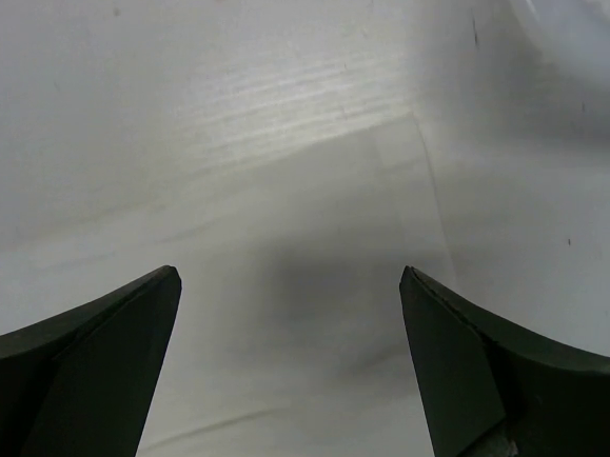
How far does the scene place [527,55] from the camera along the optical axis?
0.19 meters

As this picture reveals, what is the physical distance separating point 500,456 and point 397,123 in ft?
0.53

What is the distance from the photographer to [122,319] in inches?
4.11

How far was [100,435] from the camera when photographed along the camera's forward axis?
0.309ft

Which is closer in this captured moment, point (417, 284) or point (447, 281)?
point (417, 284)

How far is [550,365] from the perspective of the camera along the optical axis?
6.5 centimetres

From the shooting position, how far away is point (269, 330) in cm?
23.2

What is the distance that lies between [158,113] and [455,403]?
19.6cm

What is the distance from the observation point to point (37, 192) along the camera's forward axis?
234 mm

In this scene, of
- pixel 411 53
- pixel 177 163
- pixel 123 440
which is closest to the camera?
pixel 123 440

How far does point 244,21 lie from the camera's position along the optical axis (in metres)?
0.21

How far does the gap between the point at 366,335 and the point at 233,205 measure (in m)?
0.10

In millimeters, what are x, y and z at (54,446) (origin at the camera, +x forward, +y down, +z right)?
(77, 42, -48)

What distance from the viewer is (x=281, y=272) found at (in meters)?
0.23

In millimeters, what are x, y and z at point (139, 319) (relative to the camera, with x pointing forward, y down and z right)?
(115, 25, -46)

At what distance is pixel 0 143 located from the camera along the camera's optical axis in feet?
0.76

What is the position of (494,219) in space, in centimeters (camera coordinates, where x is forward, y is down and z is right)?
(20.9, -0.5, 9.7)

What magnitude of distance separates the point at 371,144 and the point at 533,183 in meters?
0.08

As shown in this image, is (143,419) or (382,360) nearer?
(143,419)

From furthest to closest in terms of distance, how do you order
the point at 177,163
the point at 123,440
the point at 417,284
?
the point at 177,163 > the point at 417,284 > the point at 123,440

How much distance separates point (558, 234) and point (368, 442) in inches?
6.13

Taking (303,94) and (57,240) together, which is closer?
(303,94)

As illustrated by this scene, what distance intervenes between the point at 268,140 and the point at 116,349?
139mm
